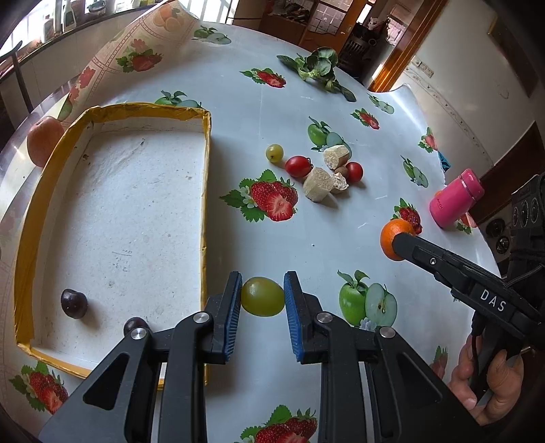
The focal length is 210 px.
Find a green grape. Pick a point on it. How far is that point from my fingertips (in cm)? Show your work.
Where the fingertips would meet: pixel (261, 278), depth ≈ 13.1 cm
Green grape: pixel (262, 297), depth ≈ 11.4 cm
Forward = object depth − fingertip depth = 11.4 − 13.1 = -1.7 cm
Right of the fingertips ≈ 0.1 cm
Down from the fingertips ≈ 0.7 cm
Total distance = √(forward² + right² + down²) = √((-1.7)² + 0.1² + 0.7²) = 1.8 cm
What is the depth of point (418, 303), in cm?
22.3
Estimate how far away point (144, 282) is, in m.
0.16
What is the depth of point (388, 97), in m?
0.49
